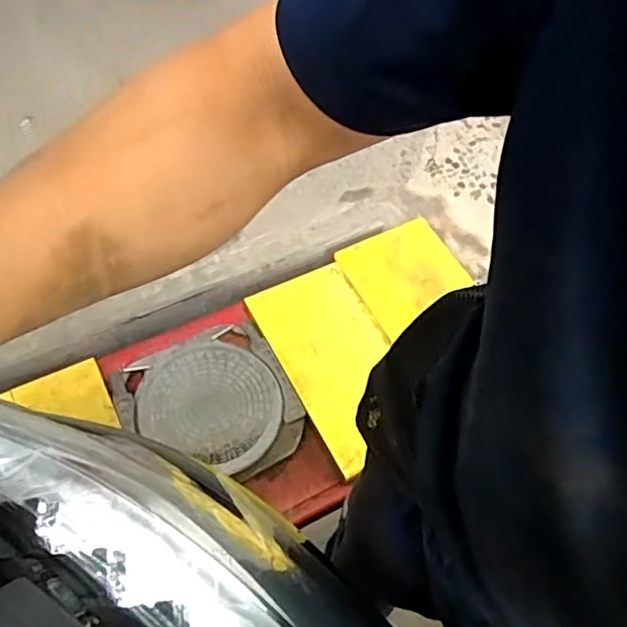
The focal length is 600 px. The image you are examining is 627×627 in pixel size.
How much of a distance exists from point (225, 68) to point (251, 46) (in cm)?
1.7

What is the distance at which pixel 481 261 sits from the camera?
67.91 inches

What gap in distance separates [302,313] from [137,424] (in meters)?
0.478

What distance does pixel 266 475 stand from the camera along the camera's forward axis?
1.375 metres

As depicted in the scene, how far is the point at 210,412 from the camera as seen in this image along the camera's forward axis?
1.412 metres

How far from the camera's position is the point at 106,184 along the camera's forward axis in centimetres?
28.0

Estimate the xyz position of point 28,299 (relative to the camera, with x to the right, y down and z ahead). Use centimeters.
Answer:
(-13.3, -0.7, 28.1)

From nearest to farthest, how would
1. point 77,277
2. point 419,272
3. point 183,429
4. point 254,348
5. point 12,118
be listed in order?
point 77,277
point 183,429
point 254,348
point 419,272
point 12,118

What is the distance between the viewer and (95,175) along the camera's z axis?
0.916 feet

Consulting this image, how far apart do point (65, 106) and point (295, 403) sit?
1276 mm

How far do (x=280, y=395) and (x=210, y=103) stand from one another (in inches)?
46.96

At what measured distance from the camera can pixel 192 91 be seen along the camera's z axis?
0.973 ft

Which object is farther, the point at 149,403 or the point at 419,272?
the point at 419,272

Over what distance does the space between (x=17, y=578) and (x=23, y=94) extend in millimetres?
1898

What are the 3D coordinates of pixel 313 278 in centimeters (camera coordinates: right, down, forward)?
(0.1, -9.3, 160.1)

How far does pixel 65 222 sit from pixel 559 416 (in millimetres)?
238

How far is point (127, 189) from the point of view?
285 mm

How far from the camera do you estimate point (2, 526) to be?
1.144 ft

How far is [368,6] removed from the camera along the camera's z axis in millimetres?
263

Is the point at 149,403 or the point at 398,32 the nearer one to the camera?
the point at 398,32

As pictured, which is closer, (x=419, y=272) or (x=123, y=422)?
(x=123, y=422)

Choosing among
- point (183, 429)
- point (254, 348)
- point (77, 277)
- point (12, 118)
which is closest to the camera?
point (77, 277)

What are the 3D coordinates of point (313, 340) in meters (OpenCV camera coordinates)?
(0.001, 0.068, 1.503)
